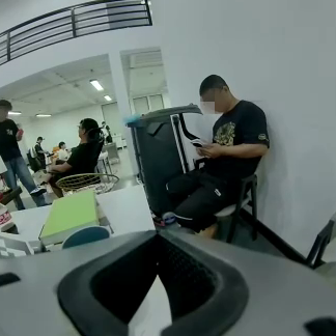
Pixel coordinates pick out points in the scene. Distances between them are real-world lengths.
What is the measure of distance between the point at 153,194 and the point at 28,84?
3.65m

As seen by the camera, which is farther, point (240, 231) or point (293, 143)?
point (240, 231)

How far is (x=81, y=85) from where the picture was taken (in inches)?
138.78

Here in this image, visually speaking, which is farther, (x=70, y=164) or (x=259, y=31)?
(x=70, y=164)

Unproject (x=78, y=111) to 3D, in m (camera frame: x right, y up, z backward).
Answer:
(-2.972, 1.858, -4.518)

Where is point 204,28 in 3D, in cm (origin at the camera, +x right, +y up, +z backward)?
(36.1, 126.7, -111.5)

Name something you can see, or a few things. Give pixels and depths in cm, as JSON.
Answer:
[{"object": "seated person", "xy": [224, 154], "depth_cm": 90.3}]

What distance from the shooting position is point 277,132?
84.3 cm

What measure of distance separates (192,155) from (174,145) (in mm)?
188

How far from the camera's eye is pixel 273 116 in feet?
2.75

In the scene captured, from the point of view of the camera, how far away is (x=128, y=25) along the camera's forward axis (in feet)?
7.49

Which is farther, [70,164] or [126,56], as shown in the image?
[126,56]

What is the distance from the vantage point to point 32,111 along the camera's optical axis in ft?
12.24

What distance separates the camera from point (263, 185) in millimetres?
1072

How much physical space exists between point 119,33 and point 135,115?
2166mm

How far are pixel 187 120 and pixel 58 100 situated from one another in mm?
4564

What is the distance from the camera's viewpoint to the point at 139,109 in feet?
16.41

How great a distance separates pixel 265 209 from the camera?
1.10m
